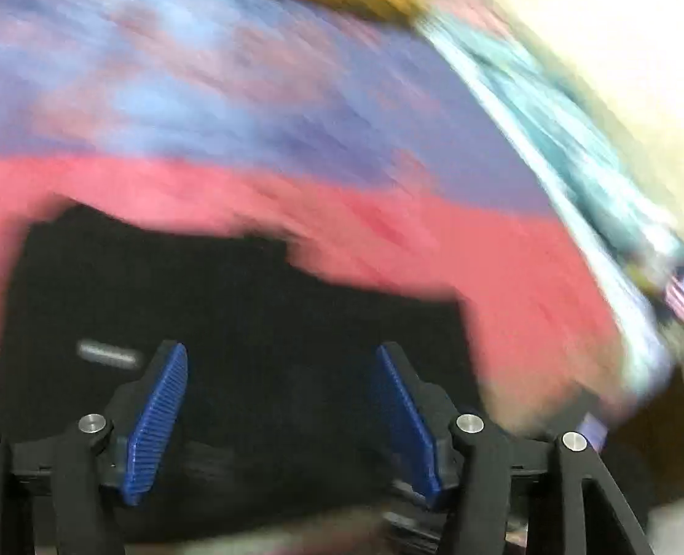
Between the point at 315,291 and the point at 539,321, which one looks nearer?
the point at 315,291

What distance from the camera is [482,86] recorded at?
91.8 cm

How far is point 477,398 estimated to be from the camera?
1.124 ft

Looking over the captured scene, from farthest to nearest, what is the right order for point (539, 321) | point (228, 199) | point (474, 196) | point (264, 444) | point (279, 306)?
point (474, 196), point (539, 321), point (228, 199), point (279, 306), point (264, 444)

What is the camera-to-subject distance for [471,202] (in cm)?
54.7

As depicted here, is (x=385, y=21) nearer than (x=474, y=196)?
No

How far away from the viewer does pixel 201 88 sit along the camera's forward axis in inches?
16.72

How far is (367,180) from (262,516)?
380 mm

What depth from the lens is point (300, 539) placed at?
22.2cm

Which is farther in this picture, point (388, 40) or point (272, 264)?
point (388, 40)

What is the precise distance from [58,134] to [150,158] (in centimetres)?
11.5

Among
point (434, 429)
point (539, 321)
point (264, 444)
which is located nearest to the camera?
point (434, 429)

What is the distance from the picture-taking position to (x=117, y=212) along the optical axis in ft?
0.931

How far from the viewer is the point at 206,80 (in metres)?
0.437

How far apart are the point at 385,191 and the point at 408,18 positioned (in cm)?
73.2

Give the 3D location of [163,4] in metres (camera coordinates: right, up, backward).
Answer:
(-0.319, 0.522, -0.522)

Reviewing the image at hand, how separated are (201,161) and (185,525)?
331 millimetres

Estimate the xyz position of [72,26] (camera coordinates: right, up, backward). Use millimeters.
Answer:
(-419, 408, -393)

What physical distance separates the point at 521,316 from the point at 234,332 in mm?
357

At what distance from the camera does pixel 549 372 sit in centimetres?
41.7

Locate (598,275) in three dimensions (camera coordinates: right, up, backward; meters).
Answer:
(0.514, -0.006, -0.628)

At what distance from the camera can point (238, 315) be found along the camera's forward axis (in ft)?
0.910

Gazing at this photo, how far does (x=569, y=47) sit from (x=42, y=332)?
5.176 ft
